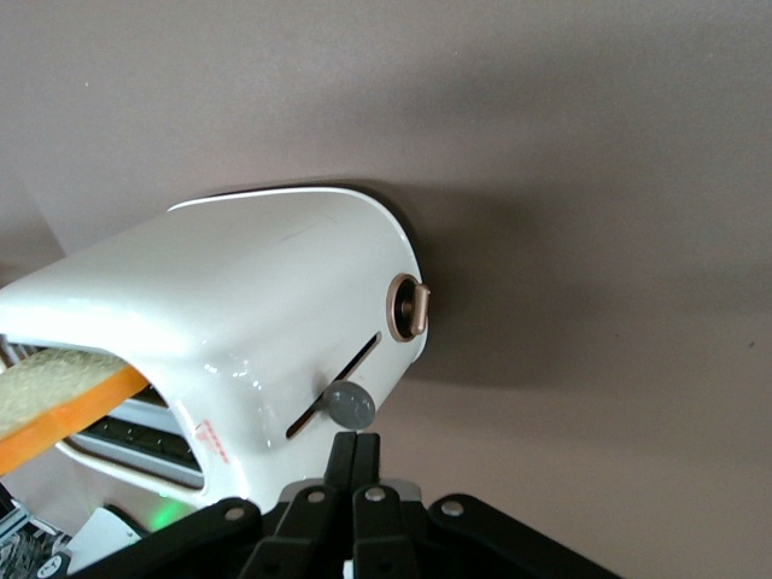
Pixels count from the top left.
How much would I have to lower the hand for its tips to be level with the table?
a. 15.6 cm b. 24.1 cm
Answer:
a.
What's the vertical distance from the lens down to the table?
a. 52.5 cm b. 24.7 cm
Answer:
b.
